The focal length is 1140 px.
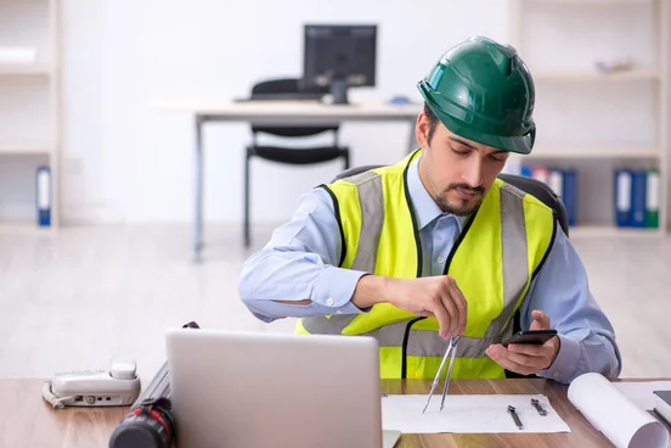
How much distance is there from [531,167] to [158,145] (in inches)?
87.7

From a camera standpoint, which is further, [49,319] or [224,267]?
[224,267]

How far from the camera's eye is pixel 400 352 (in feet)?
6.82

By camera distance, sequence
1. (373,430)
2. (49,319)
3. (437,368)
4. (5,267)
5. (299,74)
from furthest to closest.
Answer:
(299,74) → (5,267) → (49,319) → (437,368) → (373,430)

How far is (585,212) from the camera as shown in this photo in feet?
22.8

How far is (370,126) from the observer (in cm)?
684

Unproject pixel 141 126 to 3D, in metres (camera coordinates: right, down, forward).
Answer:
(-1.15, -0.58, 6.75)

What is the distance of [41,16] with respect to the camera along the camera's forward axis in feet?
21.8

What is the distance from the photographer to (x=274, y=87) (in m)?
6.24

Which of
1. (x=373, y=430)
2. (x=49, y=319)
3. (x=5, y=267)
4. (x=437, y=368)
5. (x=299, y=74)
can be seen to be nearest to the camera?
(x=373, y=430)

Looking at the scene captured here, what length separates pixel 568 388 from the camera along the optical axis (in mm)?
1850

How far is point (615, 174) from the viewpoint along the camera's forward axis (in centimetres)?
675

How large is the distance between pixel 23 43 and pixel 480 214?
201 inches

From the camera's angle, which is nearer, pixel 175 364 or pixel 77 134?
pixel 175 364

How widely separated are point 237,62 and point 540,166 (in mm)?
1921

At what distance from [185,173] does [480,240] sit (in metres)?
4.87

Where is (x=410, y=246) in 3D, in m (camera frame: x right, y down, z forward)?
(0.14, 0.04, 2.08)

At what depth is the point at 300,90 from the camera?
20.3ft

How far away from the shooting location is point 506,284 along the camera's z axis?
206cm

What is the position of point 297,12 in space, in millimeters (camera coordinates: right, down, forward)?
(-225, -1237, 6681)

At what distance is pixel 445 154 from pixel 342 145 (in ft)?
15.7

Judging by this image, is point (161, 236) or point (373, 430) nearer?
point (373, 430)

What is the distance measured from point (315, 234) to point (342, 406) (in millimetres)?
603
